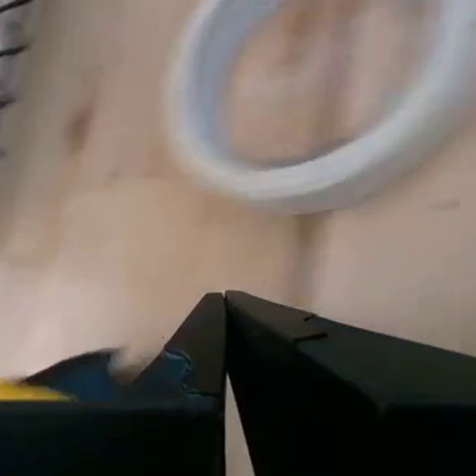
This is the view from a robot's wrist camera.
What is the up/down distance the TCP must travel in the tool frame to align with the white tape roll @ (331, 106), in metres? Leave out the unit. Count down as positive.
Answer: -0.049
Would you say the white tape roll @ (331, 106) is left or right of the gripper?
Answer: right
